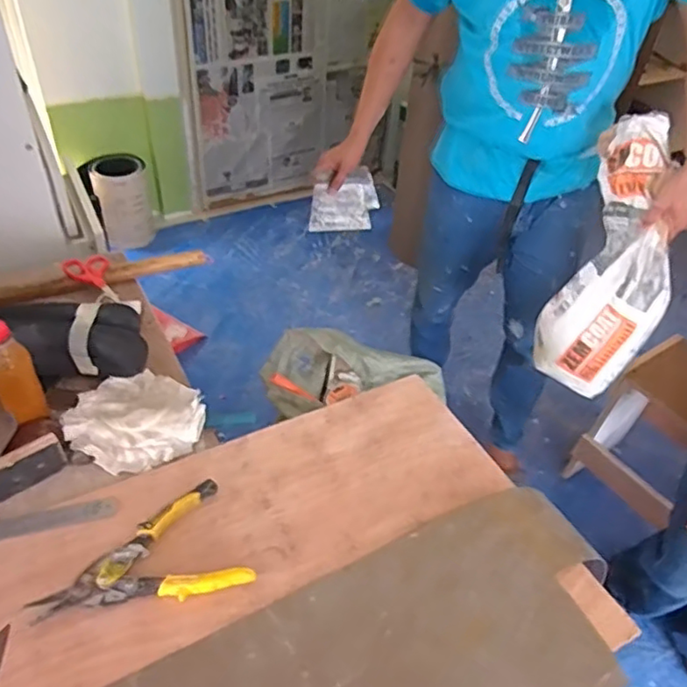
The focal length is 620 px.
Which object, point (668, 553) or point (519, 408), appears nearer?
point (668, 553)

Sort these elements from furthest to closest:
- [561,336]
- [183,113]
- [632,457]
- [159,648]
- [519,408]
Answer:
[183,113], [632,457], [519,408], [561,336], [159,648]

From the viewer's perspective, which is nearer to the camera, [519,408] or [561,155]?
[561,155]

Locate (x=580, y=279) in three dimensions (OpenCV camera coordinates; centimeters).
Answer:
(44.4, -11.9, 115.9)

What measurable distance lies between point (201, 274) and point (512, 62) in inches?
60.00

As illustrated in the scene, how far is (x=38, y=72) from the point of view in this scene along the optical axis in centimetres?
202.3

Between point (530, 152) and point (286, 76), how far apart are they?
1.56m

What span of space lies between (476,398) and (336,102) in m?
1.47

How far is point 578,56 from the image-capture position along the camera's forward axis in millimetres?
1058

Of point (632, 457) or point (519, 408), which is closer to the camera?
point (519, 408)

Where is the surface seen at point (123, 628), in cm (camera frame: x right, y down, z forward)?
(-23.4, 30.4, 66.0)

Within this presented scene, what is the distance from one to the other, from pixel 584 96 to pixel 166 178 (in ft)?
5.91

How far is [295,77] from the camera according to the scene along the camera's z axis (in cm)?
248.0

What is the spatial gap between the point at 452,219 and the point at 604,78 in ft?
1.31

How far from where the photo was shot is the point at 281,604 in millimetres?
694

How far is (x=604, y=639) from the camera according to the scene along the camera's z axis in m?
0.70

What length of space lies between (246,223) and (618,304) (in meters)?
1.83

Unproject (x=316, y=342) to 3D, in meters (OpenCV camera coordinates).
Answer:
(-0.053, -0.003, 1.234)

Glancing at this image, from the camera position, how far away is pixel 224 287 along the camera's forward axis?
228.9cm

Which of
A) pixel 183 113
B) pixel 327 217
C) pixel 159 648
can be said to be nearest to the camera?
pixel 159 648

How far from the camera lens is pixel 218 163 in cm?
256.1

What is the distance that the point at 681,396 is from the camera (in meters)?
1.71

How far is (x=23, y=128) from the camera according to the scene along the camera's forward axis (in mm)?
1052
